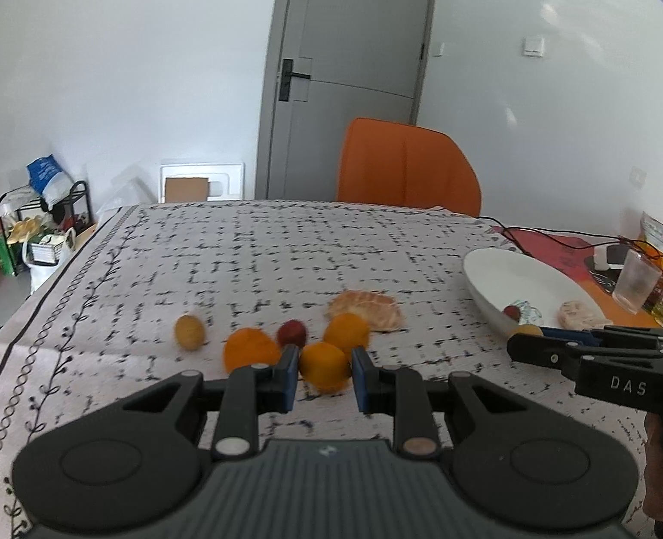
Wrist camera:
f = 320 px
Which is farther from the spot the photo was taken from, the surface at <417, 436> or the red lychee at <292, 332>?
Looks like the red lychee at <292, 332>.
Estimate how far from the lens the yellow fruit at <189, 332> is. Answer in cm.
22.2 cm.
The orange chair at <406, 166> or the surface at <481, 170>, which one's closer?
It looks like the orange chair at <406, 166> is nearer.
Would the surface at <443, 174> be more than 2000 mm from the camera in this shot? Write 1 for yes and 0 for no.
0
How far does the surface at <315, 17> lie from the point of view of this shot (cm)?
It's 128.7 cm away.
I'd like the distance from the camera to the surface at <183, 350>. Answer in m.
About 0.226 m from the camera.
